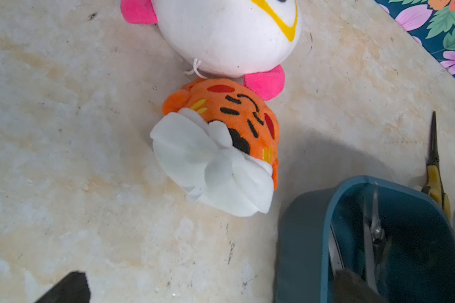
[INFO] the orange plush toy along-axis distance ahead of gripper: 8 centimetres
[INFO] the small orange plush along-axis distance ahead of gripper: 11 centimetres
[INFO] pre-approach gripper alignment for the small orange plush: right 0 centimetres, then up 3 centimetres
